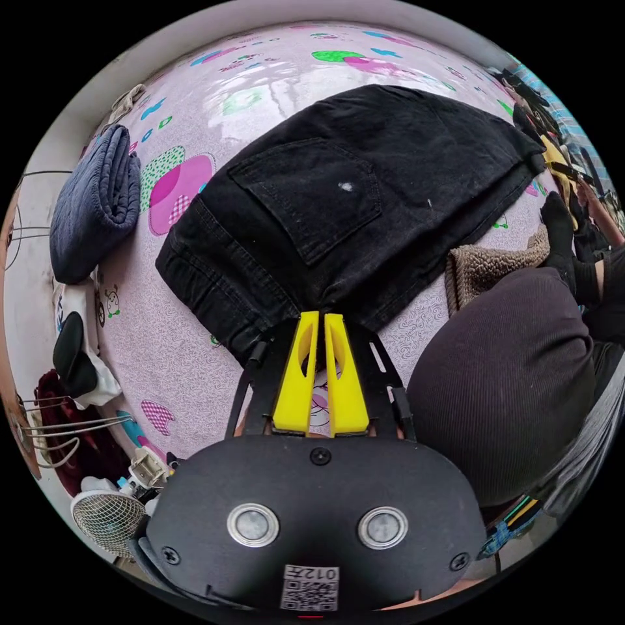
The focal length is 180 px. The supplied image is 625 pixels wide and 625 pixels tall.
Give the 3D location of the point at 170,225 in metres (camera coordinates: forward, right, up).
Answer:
(0.195, -0.206, 0.131)

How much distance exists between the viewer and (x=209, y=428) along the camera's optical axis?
0.229 metres

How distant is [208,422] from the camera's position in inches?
8.95

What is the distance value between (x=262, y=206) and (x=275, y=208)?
0.041 feet

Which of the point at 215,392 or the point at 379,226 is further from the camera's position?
the point at 215,392

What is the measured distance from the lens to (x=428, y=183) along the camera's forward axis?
162 mm

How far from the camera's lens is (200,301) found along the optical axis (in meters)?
0.166

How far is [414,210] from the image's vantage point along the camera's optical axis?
16.6 centimetres

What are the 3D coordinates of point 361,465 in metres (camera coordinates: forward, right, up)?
(0.043, 0.014, -0.045)

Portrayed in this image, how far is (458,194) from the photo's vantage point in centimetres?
16.0

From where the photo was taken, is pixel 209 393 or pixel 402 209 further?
pixel 209 393

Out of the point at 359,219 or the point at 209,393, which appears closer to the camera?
the point at 359,219

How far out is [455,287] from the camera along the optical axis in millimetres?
176

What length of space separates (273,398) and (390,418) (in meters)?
0.048

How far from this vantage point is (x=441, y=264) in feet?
0.593

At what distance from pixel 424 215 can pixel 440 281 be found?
0.080 m

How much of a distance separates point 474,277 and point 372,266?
0.428 feet

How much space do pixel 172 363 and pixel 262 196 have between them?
9.93 inches

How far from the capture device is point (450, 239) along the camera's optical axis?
0.172 m

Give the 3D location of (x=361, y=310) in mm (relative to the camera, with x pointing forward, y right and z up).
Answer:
(185, 49, 7)

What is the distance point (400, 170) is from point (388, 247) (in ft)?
0.345
